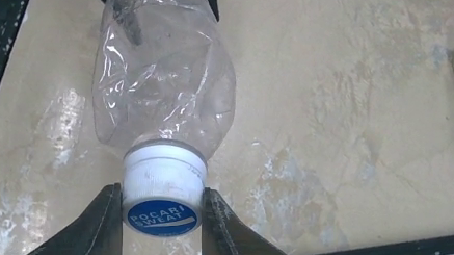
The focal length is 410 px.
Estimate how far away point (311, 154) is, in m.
0.38
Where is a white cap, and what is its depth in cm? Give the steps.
Position in the image: (164, 173)
Edge pixels: (123, 189), (204, 189)
Size in pixels = 204 - 123 = 81 px
Actual size: about 2.9 cm
Depth = focal length * actual size / size in pixels = 410 * 2.9 / 81 = 14.7 cm
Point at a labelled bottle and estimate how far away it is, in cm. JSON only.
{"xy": [164, 74], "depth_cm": 16.0}
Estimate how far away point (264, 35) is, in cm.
40.6
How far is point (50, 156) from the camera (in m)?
0.35
